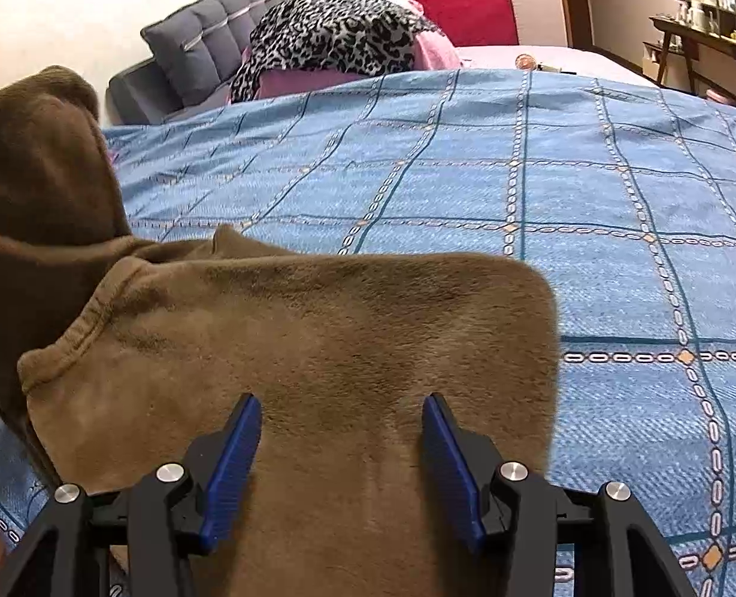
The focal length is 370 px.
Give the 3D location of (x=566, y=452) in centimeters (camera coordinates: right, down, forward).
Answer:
(9.2, 6.9, 14.0)

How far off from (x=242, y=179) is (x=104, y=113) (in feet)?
3.648

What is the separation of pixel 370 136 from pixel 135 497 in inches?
19.75

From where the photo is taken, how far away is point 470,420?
11.4 centimetres

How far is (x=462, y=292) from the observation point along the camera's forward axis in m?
0.145

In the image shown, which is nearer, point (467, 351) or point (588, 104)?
point (467, 351)

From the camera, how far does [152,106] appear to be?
109.9 cm

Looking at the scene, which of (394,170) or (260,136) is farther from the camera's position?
(260,136)

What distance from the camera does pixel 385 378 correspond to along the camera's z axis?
0.438 ft

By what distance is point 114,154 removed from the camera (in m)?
0.767

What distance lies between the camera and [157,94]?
3.647 ft

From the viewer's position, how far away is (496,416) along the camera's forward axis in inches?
4.44

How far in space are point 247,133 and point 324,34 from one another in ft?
1.800

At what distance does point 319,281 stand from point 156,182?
0.540 meters

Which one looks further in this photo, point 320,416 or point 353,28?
point 353,28

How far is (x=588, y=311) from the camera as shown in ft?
0.675

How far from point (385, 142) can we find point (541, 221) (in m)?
0.260

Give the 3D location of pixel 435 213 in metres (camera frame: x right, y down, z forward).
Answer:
(0.060, -0.075, 0.315)

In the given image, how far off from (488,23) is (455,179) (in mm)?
3216

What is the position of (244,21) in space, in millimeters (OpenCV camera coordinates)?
(-586, -1410, 1383)

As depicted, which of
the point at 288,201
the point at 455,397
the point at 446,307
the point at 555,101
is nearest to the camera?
the point at 455,397

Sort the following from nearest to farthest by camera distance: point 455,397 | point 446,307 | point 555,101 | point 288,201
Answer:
point 455,397 → point 446,307 → point 288,201 → point 555,101

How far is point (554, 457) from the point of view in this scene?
0.458ft
